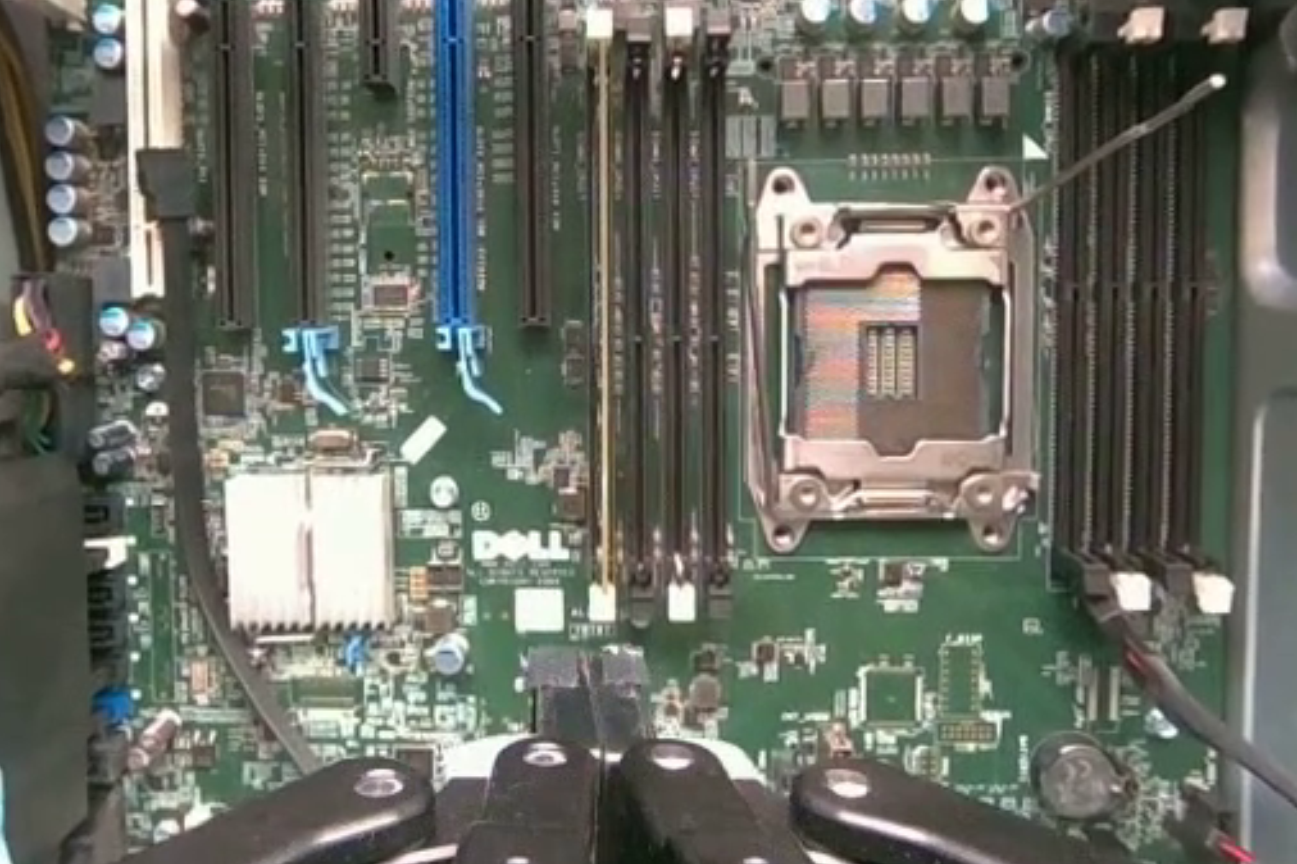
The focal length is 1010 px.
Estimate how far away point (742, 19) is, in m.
0.271
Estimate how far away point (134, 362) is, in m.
0.284
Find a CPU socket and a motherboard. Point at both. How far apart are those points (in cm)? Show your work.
CPU socket: at (888, 311), depth ≈ 26.9 cm
Motherboard: at (688, 308), depth ≈ 27.3 cm
Offset across the image ≈ 5.3 cm
Depth offset = 27.3 - 26.9 = 0.4 cm
Distance = sqrt(offset across the image^2 + depth offset^2) = sqrt(5.3^2 + 0.4^2) = 5.3 cm
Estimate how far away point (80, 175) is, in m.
0.280
